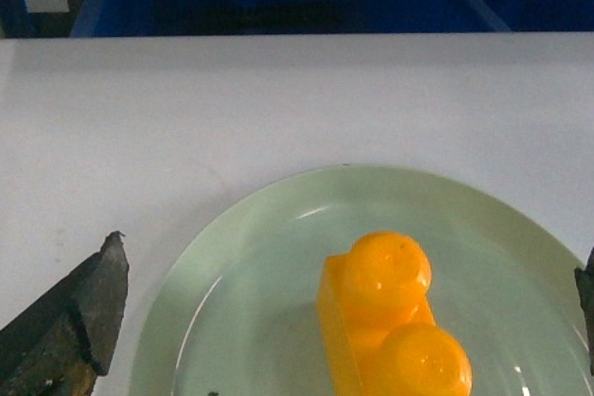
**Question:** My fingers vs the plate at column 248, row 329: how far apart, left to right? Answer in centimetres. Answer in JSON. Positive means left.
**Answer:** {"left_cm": 3.0}

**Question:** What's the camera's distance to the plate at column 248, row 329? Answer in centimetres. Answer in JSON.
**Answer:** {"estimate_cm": 20.9}

